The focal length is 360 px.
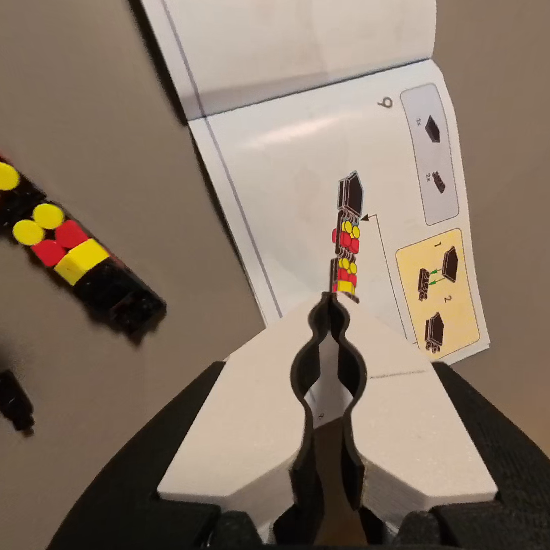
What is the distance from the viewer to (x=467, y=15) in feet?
0.522

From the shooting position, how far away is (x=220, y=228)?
0.151 meters

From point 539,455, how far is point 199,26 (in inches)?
6.16

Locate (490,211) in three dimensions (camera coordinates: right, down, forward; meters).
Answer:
(0.106, -0.030, 0.166)

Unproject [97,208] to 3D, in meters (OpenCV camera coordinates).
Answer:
(-0.061, -0.022, 0.146)

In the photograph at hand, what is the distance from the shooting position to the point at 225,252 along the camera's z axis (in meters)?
0.152

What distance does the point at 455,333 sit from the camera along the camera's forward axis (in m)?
0.166

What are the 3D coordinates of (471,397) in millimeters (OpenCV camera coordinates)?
(47, 29, 75)

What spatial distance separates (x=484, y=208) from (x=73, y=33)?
17.2cm

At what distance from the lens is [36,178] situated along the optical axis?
14.3 cm

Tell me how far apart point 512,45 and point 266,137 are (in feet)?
0.399

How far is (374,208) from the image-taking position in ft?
0.502

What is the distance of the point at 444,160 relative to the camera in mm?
155

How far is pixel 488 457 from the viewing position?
0.060m

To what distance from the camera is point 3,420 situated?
0.144 meters

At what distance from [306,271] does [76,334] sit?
3.56 inches
